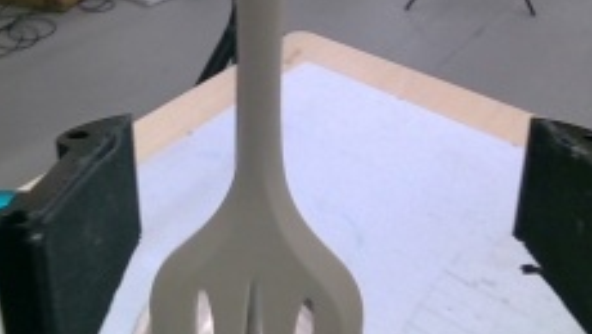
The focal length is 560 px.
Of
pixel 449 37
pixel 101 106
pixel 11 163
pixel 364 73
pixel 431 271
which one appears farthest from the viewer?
pixel 449 37

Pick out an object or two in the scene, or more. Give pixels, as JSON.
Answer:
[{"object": "spatula", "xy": [253, 309]}]

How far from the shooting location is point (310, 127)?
1.838ft

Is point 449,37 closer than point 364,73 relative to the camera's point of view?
No

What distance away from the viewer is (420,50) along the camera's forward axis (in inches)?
82.09

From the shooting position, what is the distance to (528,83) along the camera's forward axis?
194.9cm

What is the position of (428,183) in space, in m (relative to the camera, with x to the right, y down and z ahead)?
(0.118, 0.014, 0.507)

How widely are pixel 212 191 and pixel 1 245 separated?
41.5 cm

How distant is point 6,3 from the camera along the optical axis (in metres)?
2.119

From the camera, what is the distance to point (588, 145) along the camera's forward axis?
0.090 meters

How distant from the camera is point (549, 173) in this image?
0.312 feet

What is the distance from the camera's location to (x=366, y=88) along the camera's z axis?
623 mm

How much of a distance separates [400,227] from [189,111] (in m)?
0.251

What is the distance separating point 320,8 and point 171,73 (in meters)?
0.799

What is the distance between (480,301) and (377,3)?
2152 millimetres

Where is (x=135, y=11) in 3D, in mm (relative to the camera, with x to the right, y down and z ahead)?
(-637, -615, 2144)

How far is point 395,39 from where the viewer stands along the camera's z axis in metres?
2.133

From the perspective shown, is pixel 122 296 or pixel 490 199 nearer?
pixel 122 296
